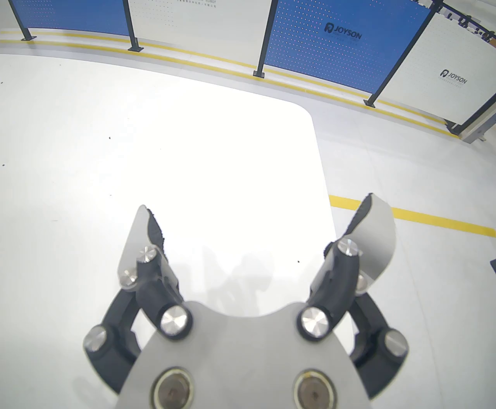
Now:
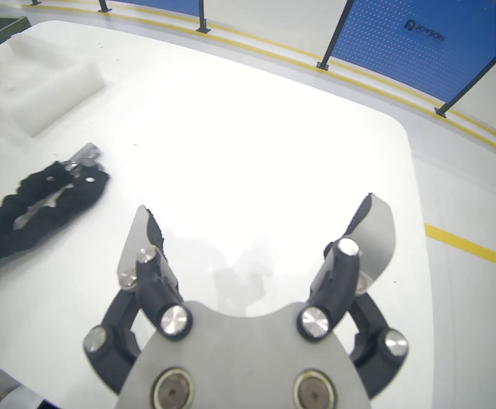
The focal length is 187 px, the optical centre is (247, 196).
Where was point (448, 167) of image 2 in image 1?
[383, 149]
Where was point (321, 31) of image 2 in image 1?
[251, 42]
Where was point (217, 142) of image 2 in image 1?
[99, 147]
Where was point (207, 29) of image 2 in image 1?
[140, 48]
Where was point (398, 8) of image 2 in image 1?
[316, 13]
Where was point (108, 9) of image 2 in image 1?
[32, 37]
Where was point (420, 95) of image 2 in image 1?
[349, 91]
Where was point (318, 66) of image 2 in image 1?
[255, 74]
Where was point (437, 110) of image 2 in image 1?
[366, 101]
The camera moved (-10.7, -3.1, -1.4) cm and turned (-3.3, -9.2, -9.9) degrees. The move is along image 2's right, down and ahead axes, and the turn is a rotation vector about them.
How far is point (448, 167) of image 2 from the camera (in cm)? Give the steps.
In image 1: (383, 149)
Lens distortion: too large to triangulate
Estimated depth ≈ 146.5 cm
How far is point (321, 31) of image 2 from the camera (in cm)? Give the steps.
In image 1: (251, 42)
Lens distortion: too large to triangulate
Estimated depth ≈ 169.8 cm
